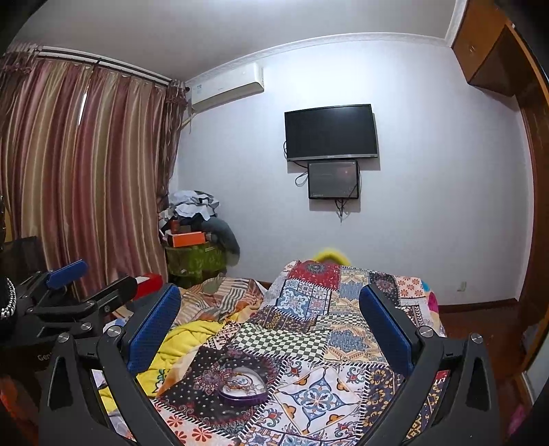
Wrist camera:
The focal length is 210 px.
What depth does the camera see the spot at 283,90 at, in feet? Reply in plain English. Looking through the camera, the spot at 283,90 is about 5.4 feet away.
Give me the range from the camera to the spot at 447,198. Use feet. Reply in plain English. From where the picture was taken, the spot at 447,198 is about 3.9 feet away.
What depth does the camera see the spot at 330,142 at, in feet? Reply in plain English. Measured from the camera, the spot at 330,142 is 4.9 feet away.
Which is the closer of the two, the spot at 329,322 or the spot at 304,46? Reply in plain English. Of the spot at 329,322 and the spot at 304,46, the shallower in depth is the spot at 329,322.
Estimate depth: the spot at 412,242. Use feet. Reply in plain English. From the lens, the spot at 412,242 is about 4.5 feet away.
Depth of the spot at 386,112 from the viewer, in feet? Reply in plain English. The spot at 386,112 sits 4.3 feet from the camera.
Distance of the spot at 330,142 relative to the spot at 329,322, in feet? Reply in plain English. The real-world distance between the spot at 329,322 and the spot at 330,142 is approximately 4.3 feet.
